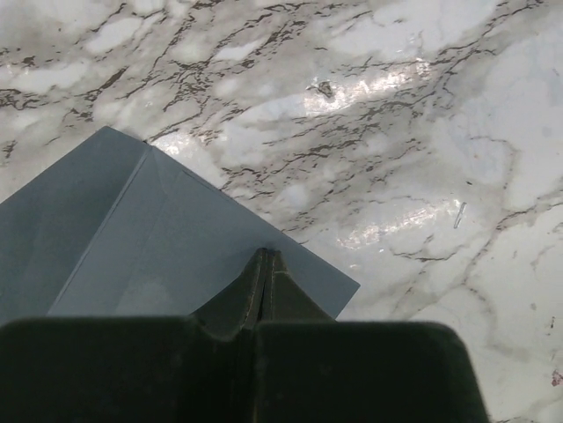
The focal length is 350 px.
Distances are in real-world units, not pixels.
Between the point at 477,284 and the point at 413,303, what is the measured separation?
0.103 ft

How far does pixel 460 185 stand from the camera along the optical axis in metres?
0.152

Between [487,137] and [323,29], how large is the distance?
0.277ft

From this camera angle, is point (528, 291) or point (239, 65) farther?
point (528, 291)

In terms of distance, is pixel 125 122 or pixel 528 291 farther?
pixel 528 291

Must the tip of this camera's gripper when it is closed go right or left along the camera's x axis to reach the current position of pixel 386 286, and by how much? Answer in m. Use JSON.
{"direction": "right", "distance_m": 0.054}

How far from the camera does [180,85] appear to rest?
139mm

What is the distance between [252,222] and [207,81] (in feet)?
0.199

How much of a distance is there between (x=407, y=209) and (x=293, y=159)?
0.056 metres

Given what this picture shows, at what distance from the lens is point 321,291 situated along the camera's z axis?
0.517ft

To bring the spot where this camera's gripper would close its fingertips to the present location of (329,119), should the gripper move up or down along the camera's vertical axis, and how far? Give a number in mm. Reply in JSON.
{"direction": "up", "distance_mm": 59}

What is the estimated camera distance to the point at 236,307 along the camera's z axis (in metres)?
0.085

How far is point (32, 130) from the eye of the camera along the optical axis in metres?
0.139

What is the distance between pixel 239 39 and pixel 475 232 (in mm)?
132

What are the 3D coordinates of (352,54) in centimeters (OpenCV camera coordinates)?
(2.8, -6.6, 14.0)

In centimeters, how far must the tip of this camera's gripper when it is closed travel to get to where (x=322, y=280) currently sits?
2.7

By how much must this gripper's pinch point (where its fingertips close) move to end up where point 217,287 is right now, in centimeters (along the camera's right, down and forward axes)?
(-2.4, 1.4, 0.7)

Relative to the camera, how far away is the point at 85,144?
0.141 m

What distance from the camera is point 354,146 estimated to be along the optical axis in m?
0.147

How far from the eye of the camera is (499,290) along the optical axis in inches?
6.38

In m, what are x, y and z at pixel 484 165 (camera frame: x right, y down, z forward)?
(0.088, -0.022, 0.151)

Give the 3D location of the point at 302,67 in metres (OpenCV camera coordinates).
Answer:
(0.007, -0.060, 0.140)

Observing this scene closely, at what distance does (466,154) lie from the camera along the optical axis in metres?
0.149

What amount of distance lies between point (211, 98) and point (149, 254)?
0.236 feet
